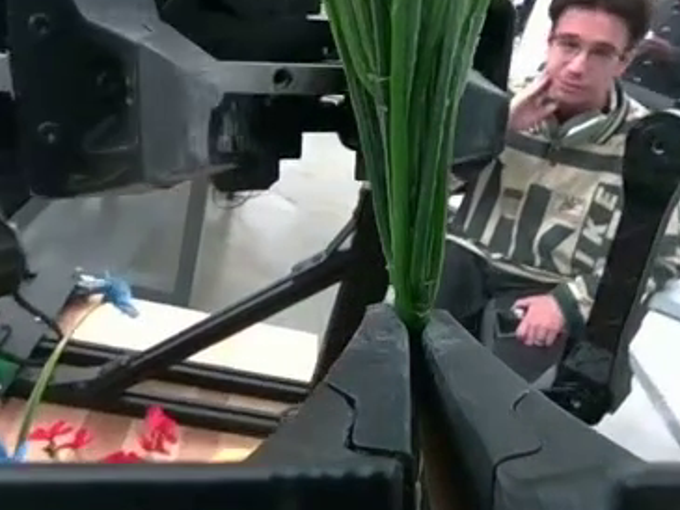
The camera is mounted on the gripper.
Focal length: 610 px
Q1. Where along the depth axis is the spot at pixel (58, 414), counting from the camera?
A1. Its depth is about 59.1 centimeters.

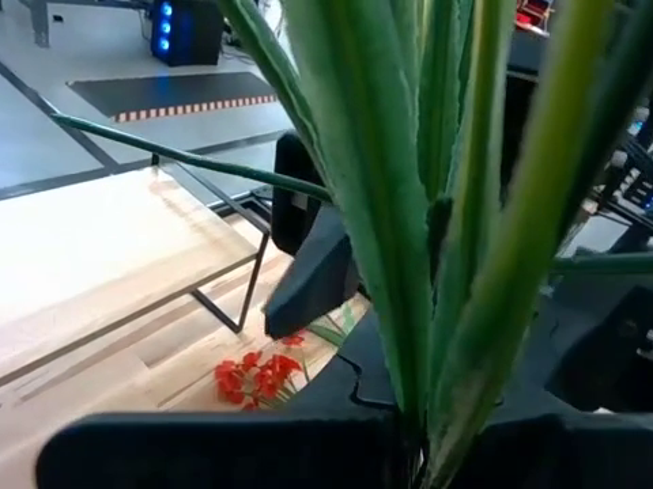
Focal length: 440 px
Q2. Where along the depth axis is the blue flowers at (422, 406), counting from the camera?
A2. Its depth is about 6.6 centimeters.

